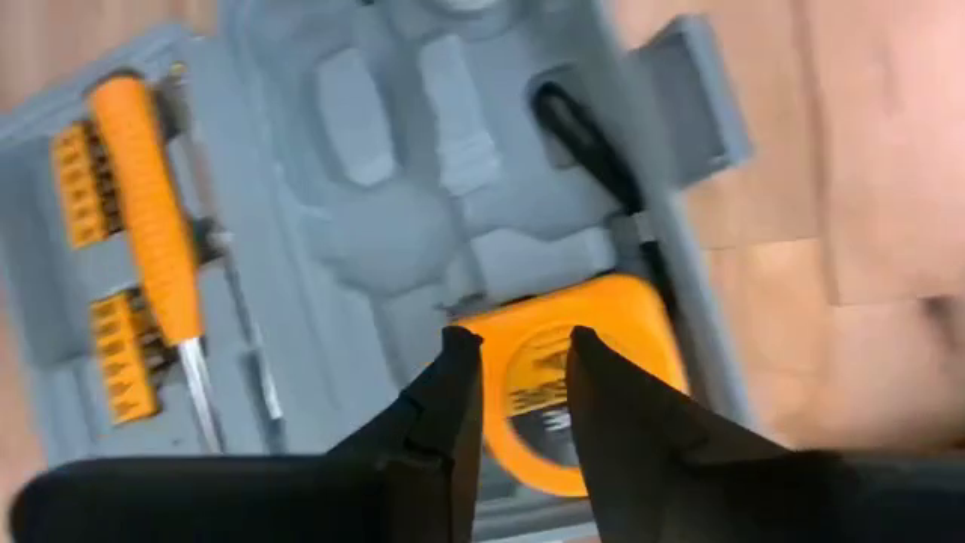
Prompt: How far forward, along the gripper's axis, is the yellow tape measure seen at (531, 395) from the tips of the jaws? Measure in centimeters. Number only.
Response: 1.7

